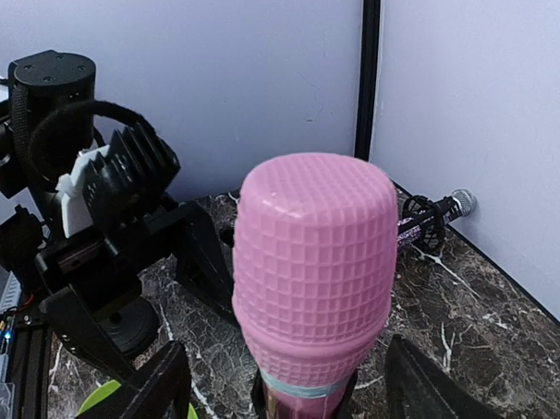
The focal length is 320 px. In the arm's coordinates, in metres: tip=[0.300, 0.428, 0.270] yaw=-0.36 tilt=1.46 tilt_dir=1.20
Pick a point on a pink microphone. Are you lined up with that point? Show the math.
Pink microphone: at (315, 253)
Spot straight below the gripper: (288, 358)
Offset right in the image ≈ 0.004 m
Offset up in the image ≈ -0.008 m (as if seen from straight overhead; perspective puts the point's pixel above the landing spot)
Image right, in the arm's axes = (cos(yaw), sin(yaw)) = (cos(-0.36), sin(-0.36)) = (0.936, -0.352)
Image up, in the arm's axes = (-sin(yaw), cos(yaw)) = (0.352, 0.936)
Move = offset right × image right + offset up × image up = 0.004 × (0.936, -0.352) + (-0.008) × (0.352, 0.936) = (0.001, -0.009) m
Target = tip + move = (0.300, 0.428) + (0.001, -0.009) = (0.301, 0.419) m
Distance to move = √(0.001² + (-0.009)²) = 0.009 m
Lined up (within 0.02 m)? 0.009 < 0.02, so yes
